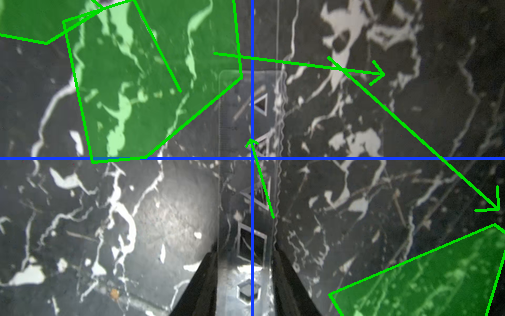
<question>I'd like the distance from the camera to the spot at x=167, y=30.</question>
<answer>Around 82 millimeters.</answer>
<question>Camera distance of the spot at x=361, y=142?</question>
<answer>Close to 89 millimeters.</answer>
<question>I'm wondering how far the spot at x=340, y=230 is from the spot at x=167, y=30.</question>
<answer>128 millimeters or so.</answer>
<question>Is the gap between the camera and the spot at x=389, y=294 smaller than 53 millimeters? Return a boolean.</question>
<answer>False</answer>
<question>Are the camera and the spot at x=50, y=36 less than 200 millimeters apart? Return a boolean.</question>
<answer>True</answer>
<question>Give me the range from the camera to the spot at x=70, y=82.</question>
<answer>Looks like 86 millimeters.</answer>
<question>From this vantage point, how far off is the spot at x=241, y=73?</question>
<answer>I'd estimate 84 millimeters.</answer>
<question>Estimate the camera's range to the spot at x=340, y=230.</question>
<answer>That's 96 millimeters.</answer>
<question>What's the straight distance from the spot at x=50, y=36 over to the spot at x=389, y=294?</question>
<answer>Best guess: 217 millimeters.</answer>
